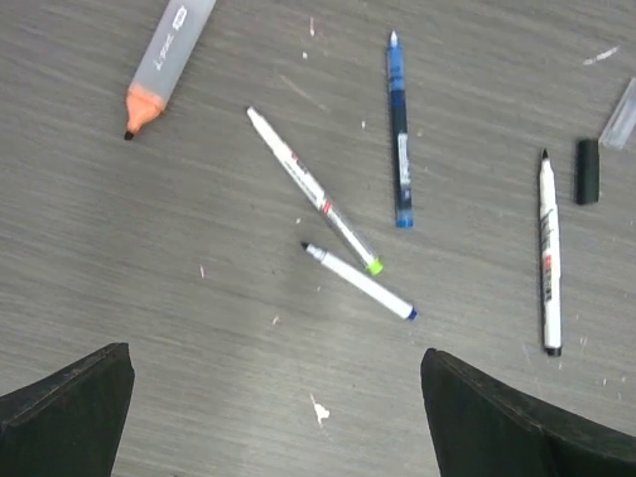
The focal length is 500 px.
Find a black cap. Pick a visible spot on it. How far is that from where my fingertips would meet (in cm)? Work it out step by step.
Where the fingertips would meet: at (275, 356), depth: about 14.9 cm
Black cap: at (587, 193), depth: about 31.4 cm
Forward = object depth - fingertip depth = 31.4 - 14.9 = 16.5 cm
Right of the fingertips: about 19.7 cm
Down from the fingertips: about -8.5 cm
Total distance = sqrt(forward^2 + right^2 + down^2) = sqrt(16.5^2 + 19.7^2 + (-8.5)^2) = 27.1 cm
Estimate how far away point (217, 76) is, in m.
0.304
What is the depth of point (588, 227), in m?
0.325
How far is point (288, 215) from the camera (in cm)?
31.5
